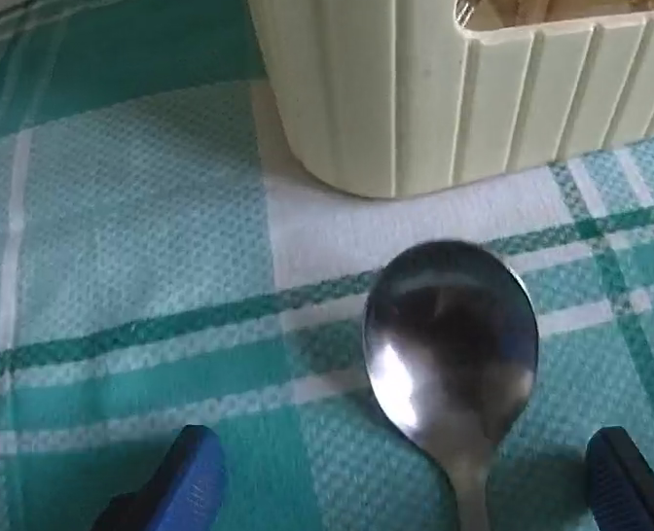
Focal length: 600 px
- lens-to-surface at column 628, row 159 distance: 0.152 meters.
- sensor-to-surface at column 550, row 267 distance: 0.136 meters.
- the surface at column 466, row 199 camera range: 0.149 meters.
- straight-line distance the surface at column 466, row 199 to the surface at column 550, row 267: 0.028 meters.
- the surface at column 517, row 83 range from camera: 0.122 meters.
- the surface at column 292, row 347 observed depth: 0.133 meters.
